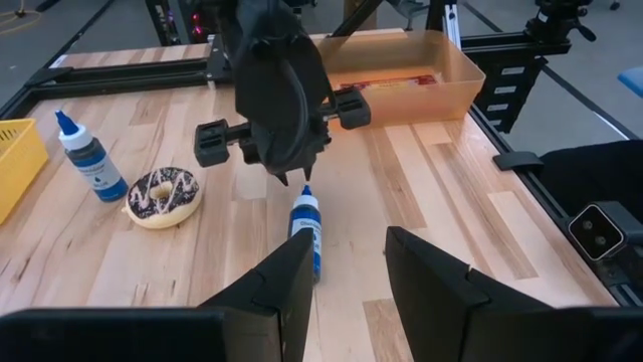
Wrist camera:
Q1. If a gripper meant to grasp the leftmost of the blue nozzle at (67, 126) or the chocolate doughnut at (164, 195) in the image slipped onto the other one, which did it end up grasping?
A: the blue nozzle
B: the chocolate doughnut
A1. B: the chocolate doughnut

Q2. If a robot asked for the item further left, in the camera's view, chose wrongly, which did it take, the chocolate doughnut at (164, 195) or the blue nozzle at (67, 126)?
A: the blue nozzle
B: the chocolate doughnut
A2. B: the chocolate doughnut

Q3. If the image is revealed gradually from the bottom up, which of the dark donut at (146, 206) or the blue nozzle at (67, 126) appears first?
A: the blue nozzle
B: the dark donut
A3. B: the dark donut

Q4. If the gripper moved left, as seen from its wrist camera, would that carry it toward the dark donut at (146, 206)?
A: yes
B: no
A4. A: yes

